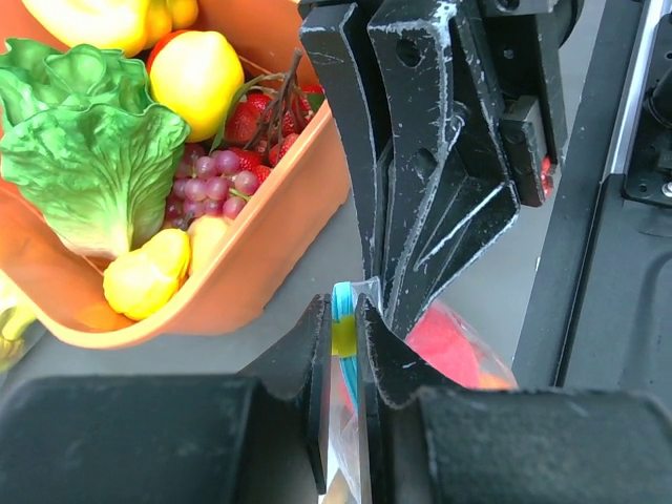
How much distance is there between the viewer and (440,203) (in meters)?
0.15

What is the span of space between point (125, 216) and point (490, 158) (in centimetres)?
26.2

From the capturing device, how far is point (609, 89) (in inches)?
15.82

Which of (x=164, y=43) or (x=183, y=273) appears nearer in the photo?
(x=183, y=273)

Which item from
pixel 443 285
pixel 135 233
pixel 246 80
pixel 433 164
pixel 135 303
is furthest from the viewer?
pixel 246 80

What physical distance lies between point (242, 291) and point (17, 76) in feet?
0.62

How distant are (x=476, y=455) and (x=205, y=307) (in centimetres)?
26.4

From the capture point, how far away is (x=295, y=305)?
0.40 meters

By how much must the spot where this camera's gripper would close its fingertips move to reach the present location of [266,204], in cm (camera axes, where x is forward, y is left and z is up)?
(9.6, 4.6, 4.8)

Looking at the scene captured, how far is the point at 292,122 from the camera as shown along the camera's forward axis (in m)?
0.34

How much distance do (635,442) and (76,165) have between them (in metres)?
0.30

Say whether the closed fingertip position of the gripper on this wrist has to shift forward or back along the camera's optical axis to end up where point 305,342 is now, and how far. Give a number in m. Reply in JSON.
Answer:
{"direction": "back", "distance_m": 0.049}

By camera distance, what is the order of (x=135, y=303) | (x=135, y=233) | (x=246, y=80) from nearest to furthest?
(x=135, y=303) → (x=135, y=233) → (x=246, y=80)

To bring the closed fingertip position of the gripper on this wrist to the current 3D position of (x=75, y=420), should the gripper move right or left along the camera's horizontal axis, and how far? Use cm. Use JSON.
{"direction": "left", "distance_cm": 2.2}

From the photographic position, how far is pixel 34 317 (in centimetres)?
40.6

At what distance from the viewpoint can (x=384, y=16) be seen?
10.5 centimetres

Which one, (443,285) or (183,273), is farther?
(183,273)

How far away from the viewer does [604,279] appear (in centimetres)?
35.0

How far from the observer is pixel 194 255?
319 millimetres

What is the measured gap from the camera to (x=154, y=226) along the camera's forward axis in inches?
13.68

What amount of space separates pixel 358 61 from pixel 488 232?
0.292 ft

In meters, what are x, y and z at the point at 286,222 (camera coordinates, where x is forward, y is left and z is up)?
(0.297, 0.040, 0.022)

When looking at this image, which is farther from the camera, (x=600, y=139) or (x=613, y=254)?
(x=600, y=139)

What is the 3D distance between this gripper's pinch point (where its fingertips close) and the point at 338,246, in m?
0.26

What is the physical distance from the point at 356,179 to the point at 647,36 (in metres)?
0.44

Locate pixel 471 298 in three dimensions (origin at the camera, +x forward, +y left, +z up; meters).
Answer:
(0.370, -0.118, -0.042)

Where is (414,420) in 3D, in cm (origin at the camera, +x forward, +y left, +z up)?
(3.8, -0.7, -1.5)
